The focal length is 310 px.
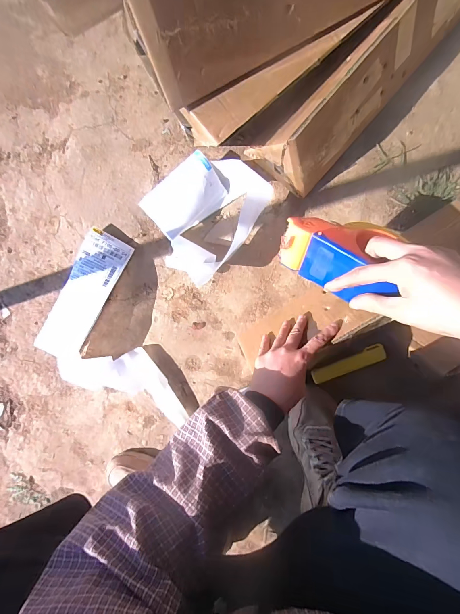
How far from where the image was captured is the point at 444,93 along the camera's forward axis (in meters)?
0.548

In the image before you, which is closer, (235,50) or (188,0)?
(188,0)

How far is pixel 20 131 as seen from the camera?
1.771 feet

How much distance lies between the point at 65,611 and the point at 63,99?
0.676 meters

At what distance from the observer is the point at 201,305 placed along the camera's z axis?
572mm

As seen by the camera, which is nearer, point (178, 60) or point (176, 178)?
point (178, 60)

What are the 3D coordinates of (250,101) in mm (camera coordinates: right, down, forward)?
(28, -279, 427)

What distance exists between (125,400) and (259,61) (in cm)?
59.3

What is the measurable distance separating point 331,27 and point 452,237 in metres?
0.345

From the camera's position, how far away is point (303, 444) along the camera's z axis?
0.537 m

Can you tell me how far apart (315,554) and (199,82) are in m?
0.607

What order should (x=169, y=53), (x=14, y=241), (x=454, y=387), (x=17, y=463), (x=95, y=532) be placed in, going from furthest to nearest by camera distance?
1. (x=17, y=463)
2. (x=14, y=241)
3. (x=454, y=387)
4. (x=169, y=53)
5. (x=95, y=532)

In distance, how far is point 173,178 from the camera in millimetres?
505

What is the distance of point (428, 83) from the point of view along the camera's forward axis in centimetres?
53.8

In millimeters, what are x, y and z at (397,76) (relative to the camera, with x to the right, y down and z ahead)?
(271, -372, 502)

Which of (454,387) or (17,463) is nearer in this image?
(454,387)

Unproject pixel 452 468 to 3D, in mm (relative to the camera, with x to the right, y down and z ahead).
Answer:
(128, 93, 175)

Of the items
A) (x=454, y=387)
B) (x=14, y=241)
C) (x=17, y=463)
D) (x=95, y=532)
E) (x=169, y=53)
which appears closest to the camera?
(x=95, y=532)

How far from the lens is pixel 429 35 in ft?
1.623

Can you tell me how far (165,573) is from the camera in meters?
0.287

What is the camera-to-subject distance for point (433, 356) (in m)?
0.522

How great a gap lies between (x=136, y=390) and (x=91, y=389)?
3.48 inches

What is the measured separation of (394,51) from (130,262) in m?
0.522
